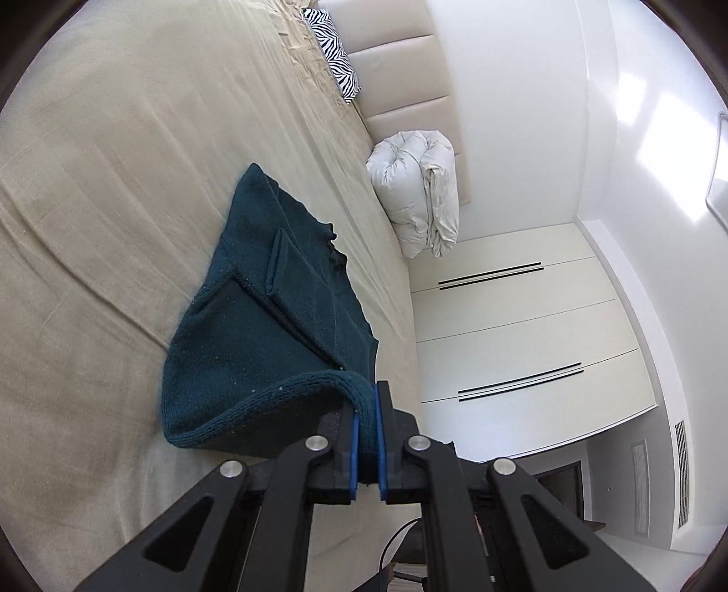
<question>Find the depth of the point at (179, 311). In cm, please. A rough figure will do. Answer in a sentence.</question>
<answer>From the lens, the point at (179, 311) is about 18 centimetres away.</answer>
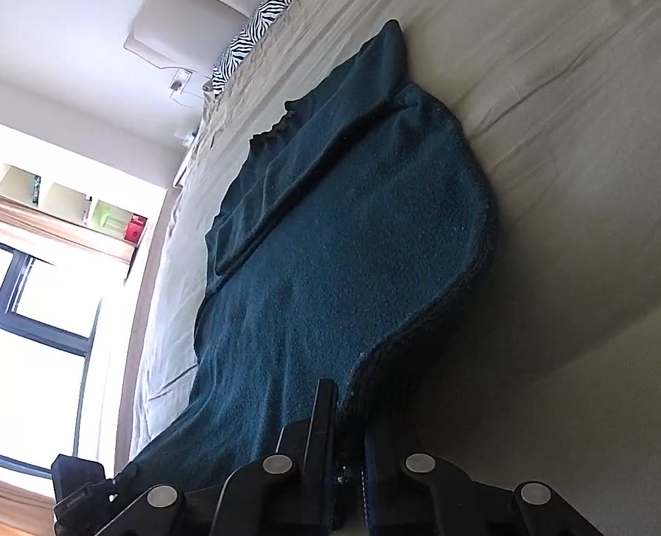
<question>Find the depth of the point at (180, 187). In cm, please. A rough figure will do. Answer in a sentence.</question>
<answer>From the lens, the point at (180, 187) is about 234 centimetres away.</answer>
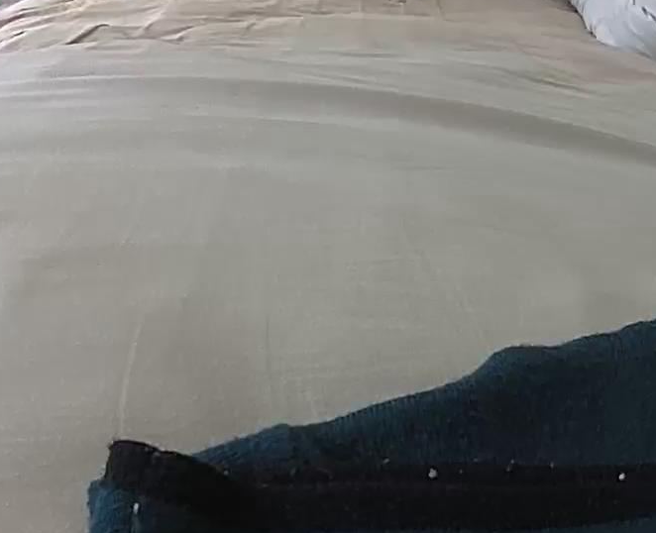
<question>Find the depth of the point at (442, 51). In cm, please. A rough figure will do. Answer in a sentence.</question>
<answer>From the lens, the point at (442, 51) is about 64 centimetres away.</answer>
